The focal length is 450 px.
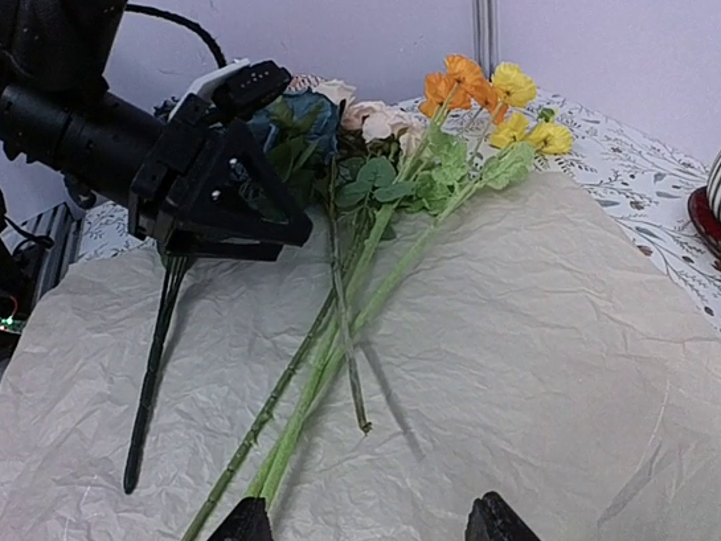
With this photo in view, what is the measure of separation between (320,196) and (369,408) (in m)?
0.225

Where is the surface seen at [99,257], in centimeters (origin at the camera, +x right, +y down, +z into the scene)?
(-28.0, -1.6, 43.1)

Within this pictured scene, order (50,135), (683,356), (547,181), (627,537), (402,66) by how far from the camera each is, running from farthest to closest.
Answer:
(402,66) → (547,181) → (683,356) → (50,135) → (627,537)

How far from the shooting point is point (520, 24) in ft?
2.056

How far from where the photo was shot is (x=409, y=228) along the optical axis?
38.8 centimetres

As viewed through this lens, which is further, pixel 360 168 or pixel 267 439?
pixel 360 168

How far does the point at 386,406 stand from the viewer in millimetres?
253

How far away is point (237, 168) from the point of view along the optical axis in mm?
252

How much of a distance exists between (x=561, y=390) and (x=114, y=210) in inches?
20.82

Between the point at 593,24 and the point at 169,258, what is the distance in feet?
1.956

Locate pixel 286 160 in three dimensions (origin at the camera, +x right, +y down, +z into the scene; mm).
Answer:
(-65, -97, 388)

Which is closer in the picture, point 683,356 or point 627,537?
point 627,537

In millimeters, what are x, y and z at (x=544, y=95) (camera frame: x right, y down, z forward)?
(284, -273, 626)

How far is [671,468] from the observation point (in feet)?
0.614

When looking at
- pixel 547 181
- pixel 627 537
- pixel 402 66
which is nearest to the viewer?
pixel 627 537

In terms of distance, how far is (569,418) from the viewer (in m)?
0.227

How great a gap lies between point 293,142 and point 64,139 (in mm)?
209

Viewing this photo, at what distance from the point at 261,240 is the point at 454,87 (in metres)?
0.329

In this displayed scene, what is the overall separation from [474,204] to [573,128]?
0.244 metres

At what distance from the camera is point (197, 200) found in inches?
8.50

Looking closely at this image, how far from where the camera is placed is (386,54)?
0.669 metres

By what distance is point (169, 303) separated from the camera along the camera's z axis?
0.314 meters

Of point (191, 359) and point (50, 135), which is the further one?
point (191, 359)
